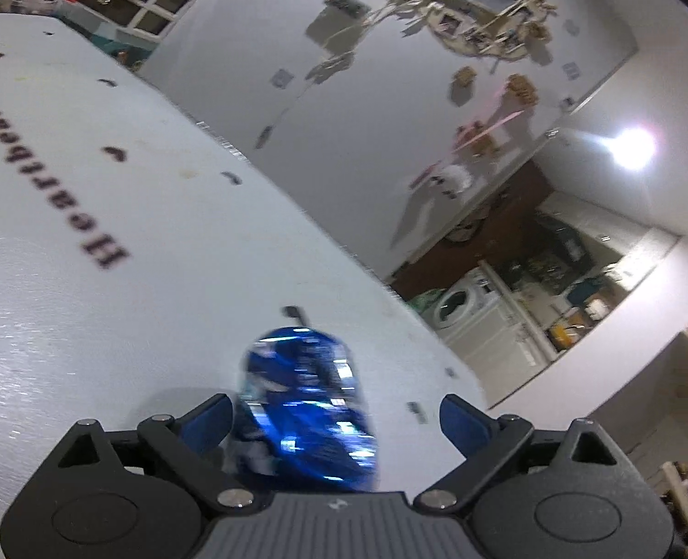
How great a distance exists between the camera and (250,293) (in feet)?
0.90

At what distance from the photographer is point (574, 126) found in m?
1.68

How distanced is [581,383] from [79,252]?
181.9cm

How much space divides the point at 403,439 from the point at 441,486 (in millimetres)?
242

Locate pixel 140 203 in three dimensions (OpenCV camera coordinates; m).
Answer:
(-0.166, -0.068, 0.243)

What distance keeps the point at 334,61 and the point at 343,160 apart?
0.32m

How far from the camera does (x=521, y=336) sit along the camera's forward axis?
1955mm

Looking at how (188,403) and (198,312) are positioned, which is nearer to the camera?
(188,403)

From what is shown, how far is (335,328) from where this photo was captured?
0.34 meters

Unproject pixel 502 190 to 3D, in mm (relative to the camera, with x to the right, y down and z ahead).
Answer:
(1513, -891, 2984)

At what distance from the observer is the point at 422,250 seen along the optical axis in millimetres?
1083

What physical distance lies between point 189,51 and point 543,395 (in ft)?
6.97

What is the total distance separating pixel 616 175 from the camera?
1612 millimetres

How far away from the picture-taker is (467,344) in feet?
7.81

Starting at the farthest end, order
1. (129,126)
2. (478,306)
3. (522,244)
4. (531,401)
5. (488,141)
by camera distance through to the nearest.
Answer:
(522,244) → (478,306) → (531,401) → (488,141) → (129,126)

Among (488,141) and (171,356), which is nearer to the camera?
(171,356)

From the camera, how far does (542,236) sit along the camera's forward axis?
2901 mm

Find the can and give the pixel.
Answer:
[306, 406]
